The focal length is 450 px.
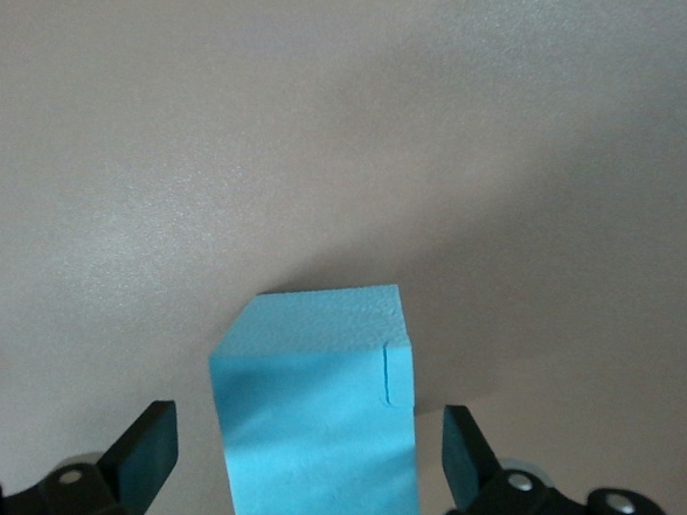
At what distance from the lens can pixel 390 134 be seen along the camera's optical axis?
17.0cm

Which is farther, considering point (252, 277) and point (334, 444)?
point (252, 277)

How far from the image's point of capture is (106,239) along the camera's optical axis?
0.186m

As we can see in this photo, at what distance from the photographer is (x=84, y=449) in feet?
0.692

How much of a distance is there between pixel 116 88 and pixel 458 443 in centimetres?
17.5

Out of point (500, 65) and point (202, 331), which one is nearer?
point (500, 65)

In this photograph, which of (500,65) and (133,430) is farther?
(500,65)

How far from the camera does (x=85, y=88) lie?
0.566ft

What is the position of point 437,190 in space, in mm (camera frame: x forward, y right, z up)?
(174, 36, 26)

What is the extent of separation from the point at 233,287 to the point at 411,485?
0.332 feet

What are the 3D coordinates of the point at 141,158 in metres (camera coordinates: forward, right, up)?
(0.178, -0.080, 0.039)

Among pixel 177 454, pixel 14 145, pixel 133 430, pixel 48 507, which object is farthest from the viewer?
pixel 14 145

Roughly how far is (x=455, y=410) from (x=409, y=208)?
0.076 metres

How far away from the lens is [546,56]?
0.528 feet

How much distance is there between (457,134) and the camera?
169mm

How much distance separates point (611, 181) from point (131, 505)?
0.190 meters

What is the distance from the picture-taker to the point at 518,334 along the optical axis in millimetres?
186

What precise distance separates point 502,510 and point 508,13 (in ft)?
0.509

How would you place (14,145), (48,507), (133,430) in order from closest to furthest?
(48,507)
(133,430)
(14,145)

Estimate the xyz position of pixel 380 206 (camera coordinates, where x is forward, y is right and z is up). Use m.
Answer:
(0.177, 0.014, 0.020)

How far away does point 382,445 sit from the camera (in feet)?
0.439

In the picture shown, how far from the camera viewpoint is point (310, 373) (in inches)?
5.11

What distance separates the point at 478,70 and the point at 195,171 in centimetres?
11.3
